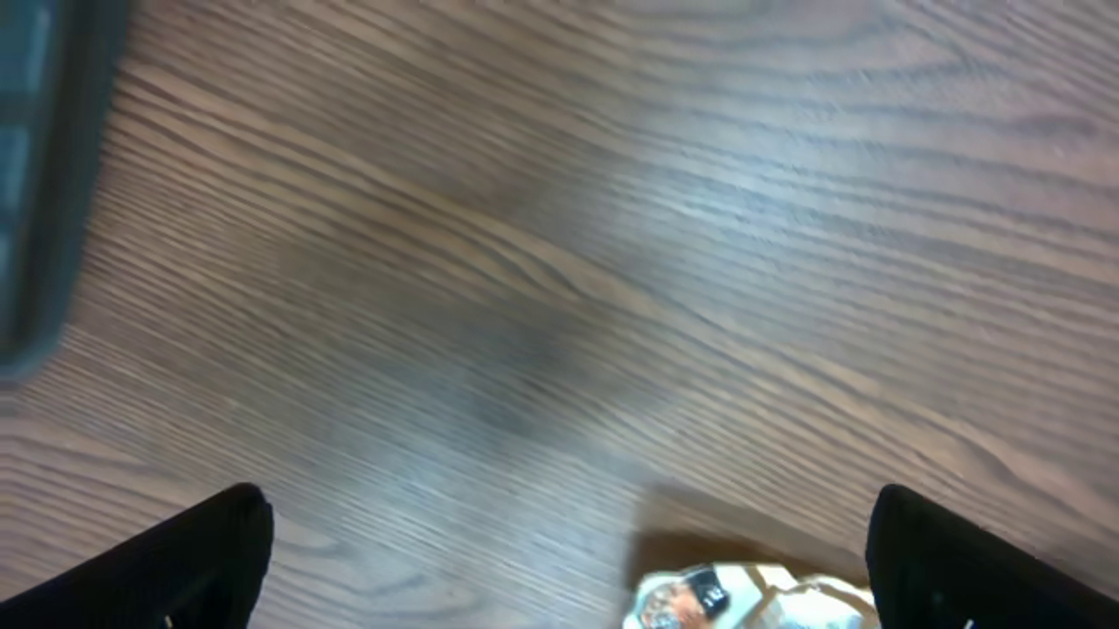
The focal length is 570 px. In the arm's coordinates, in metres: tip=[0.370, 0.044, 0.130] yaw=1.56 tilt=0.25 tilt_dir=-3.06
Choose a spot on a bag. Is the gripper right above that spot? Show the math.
Bag: at (752, 600)
Going straight down, the gripper lands at: (568, 329)
Offset right in the picture ~ 0.085 m
Offset up in the picture ~ -0.125 m
Picture right, in the arm's axes = (cos(yaw), sin(yaw)) = (cos(1.56), sin(1.56)) = (0.011, 1.000)
Picture up, in the arm's axes = (-sin(yaw), cos(yaw)) = (-1.000, 0.011)
Move = offset right * picture right + offset up * picture up = 0.085 * (0.011, 1.000) + (-0.125) * (-1.000, 0.011) = (0.126, 0.084) m
Goal = tip + move = (0.370, 0.044) + (0.126, 0.084) = (0.496, 0.128) m
Length of the move = sqrt(0.126**2 + 0.084**2) = 0.151 m
Lined up (within 0.02 m)? 0.151 >= 0.02, so no
